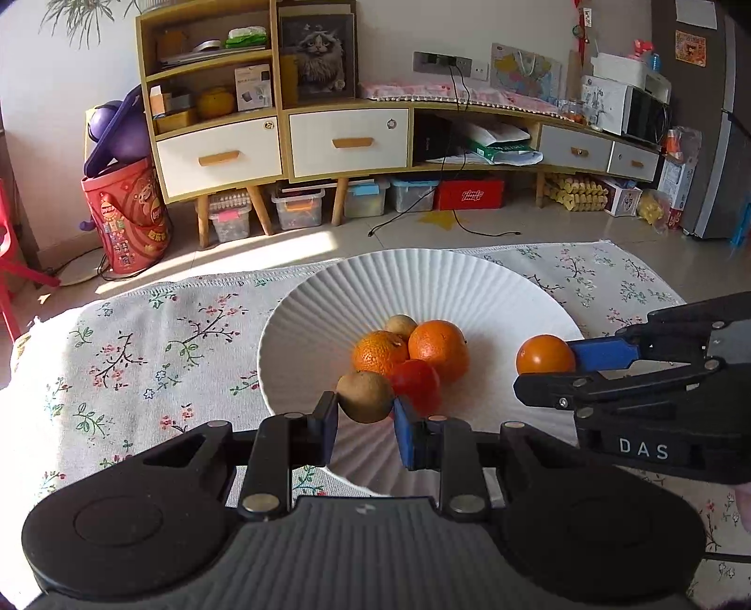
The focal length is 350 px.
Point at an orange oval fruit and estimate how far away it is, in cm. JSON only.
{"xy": [545, 355], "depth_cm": 16.4}
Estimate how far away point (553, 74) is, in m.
1.129
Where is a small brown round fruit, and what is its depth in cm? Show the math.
Location: (365, 397)
Edge pixels: (364, 423), (365, 371)
Size in pixels = √((365 − 364)² + (423 − 371)²) = 52 px
Real size ≈ 2.3 cm
Distance = focal length × real size ÷ size in pixels = 350 × 2.3 ÷ 52 = 15.5 cm
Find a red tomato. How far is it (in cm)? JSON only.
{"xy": [418, 383], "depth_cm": 17.7}
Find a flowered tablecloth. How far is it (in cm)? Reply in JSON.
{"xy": [141, 357], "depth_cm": 23.8}
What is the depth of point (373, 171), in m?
1.017
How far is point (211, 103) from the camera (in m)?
0.839
